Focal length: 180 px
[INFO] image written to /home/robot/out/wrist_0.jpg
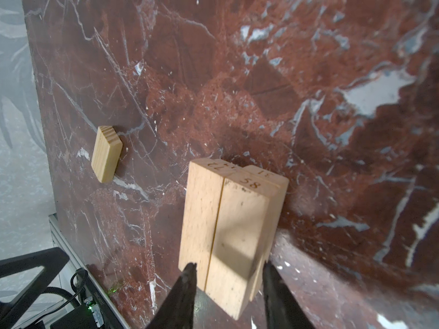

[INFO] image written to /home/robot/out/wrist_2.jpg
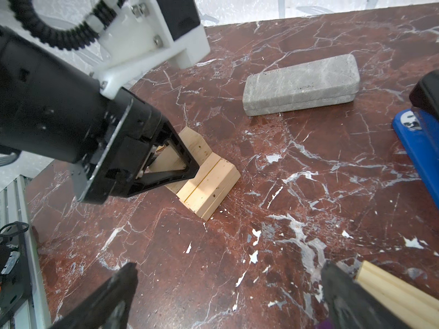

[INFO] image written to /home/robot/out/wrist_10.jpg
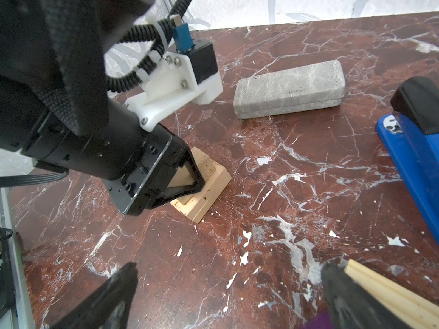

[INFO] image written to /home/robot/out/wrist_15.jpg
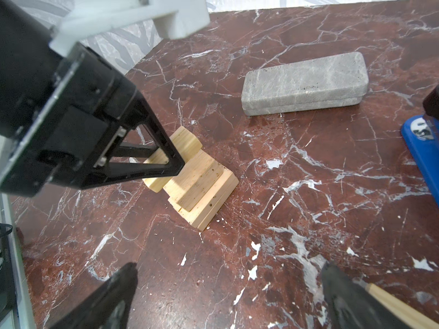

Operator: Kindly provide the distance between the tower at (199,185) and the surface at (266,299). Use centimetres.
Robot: 12.4 cm.
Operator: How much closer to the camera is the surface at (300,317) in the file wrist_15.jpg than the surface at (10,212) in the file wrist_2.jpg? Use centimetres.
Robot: 30.6 cm.
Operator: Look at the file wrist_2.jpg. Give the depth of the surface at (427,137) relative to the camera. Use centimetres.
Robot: 18.3 cm.
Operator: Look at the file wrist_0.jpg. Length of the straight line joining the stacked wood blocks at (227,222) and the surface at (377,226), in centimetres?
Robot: 6.9 cm.
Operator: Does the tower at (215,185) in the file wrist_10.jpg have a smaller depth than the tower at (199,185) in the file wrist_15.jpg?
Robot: No.
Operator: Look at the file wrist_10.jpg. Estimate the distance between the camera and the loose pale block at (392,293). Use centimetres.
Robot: 13.6 cm.
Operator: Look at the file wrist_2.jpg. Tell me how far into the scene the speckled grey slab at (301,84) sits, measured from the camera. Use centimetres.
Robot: 26.5 cm.
